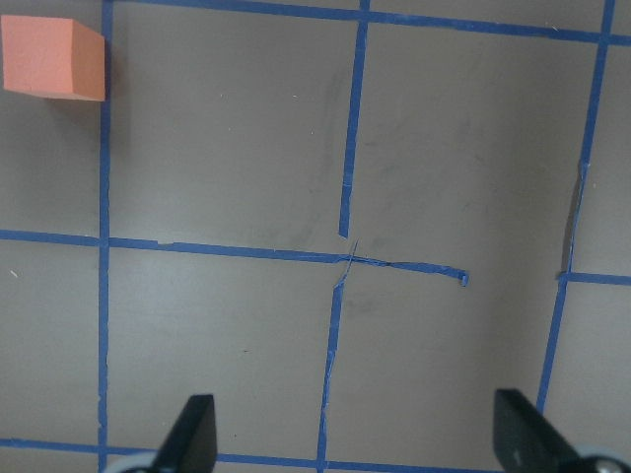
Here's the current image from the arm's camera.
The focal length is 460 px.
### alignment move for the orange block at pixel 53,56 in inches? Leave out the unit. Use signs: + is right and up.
[-9.3, 7.3]

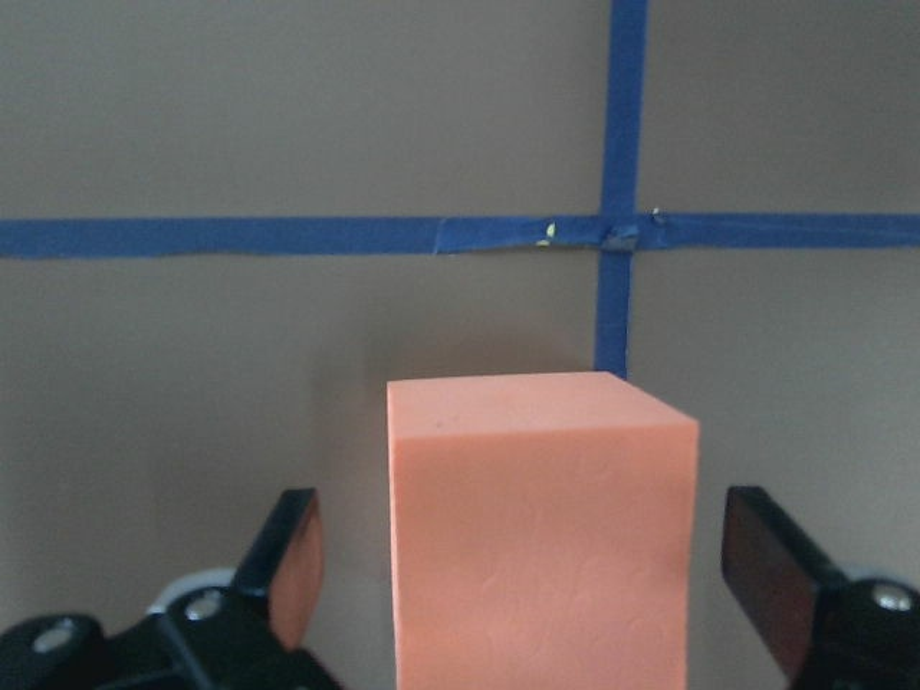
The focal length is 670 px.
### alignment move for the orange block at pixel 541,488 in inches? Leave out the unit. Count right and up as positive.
[0.1, 0.6]

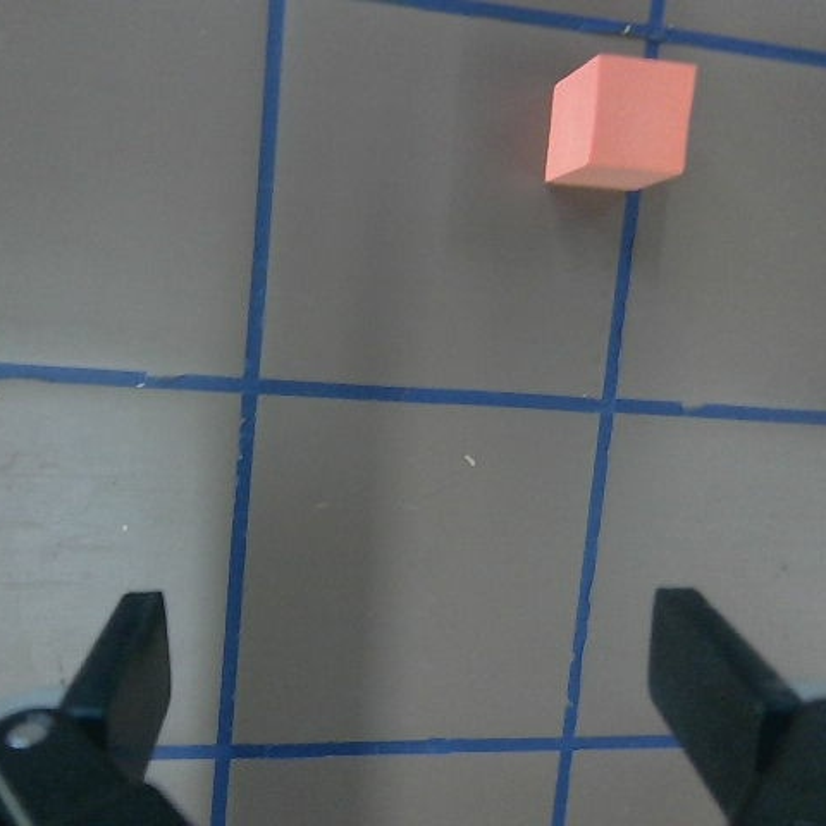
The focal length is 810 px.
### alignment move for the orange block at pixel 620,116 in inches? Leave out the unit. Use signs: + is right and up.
[5.3, 5.5]

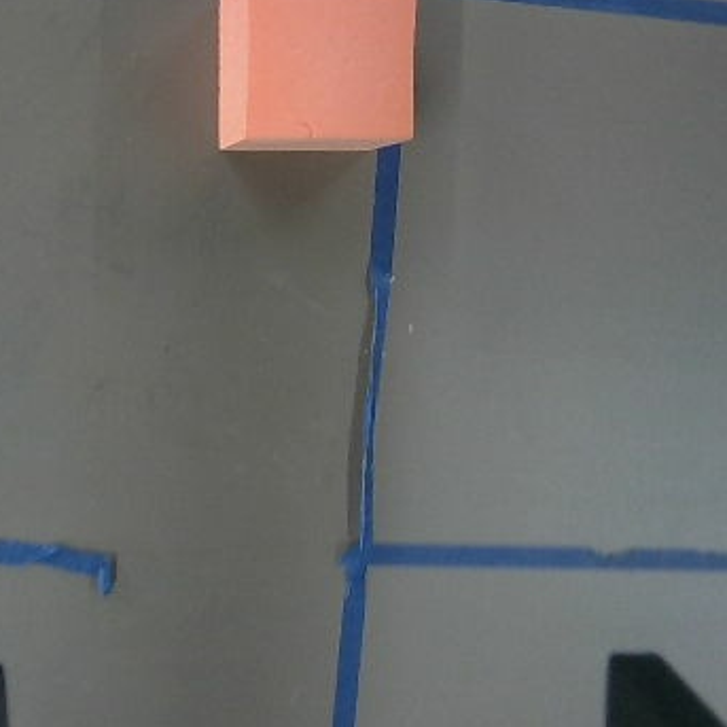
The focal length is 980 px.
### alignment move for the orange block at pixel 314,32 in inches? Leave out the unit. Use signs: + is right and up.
[0.6, 5.5]

